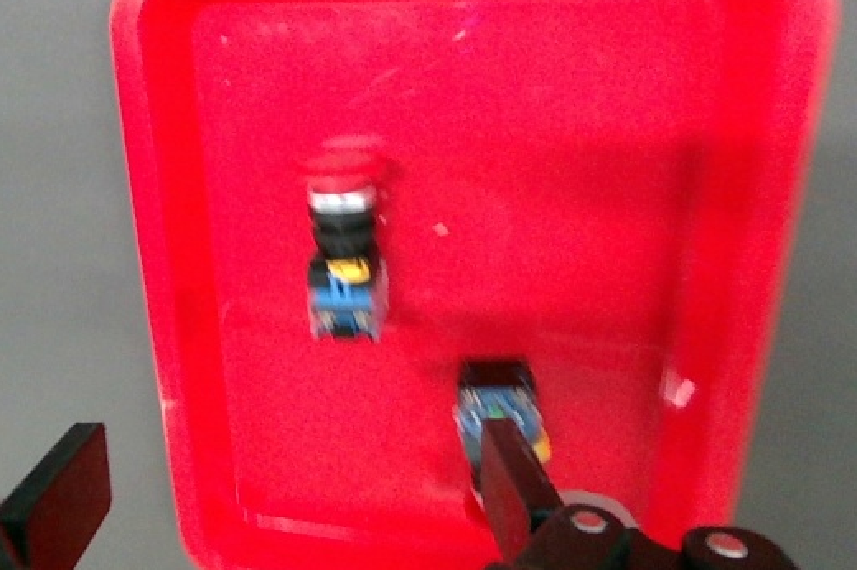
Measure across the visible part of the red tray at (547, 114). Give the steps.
Physical size ≈ 26.5 cm
Edge pixels: (144, 281), (786, 251)
Apparent size = sqrt((786 - 144)^2 + (281 - 251)^2) = 643 px
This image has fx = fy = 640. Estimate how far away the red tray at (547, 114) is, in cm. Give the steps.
Distance = focal length * physical size / apparent size = 640 * 26.5 / 643 = 26.4 cm
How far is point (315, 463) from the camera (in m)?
0.35
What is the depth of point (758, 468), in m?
0.30
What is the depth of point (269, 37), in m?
0.28
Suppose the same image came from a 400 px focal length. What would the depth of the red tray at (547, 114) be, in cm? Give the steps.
Distance = focal length * physical size / apparent size = 400 * 26.5 / 643 = 16.5 cm
